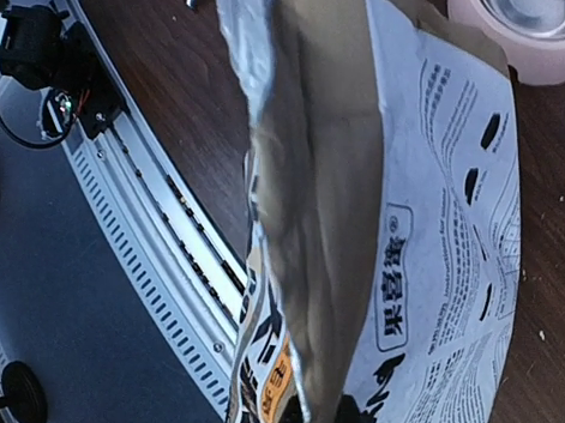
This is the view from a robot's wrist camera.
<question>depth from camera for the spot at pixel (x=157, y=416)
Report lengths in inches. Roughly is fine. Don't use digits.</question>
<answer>seventeen inches</answer>
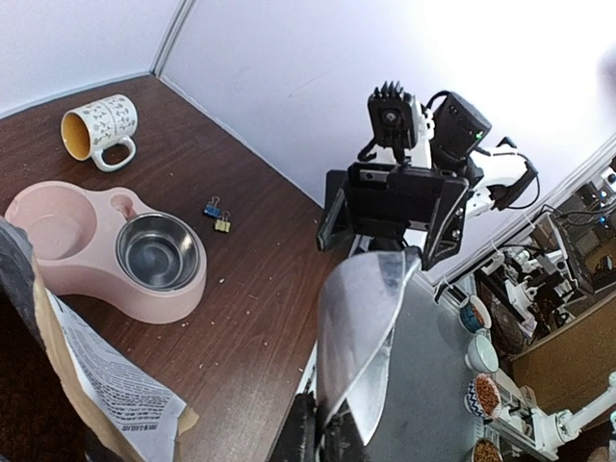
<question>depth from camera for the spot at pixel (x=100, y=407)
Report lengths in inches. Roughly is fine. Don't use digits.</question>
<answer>three inches</answer>
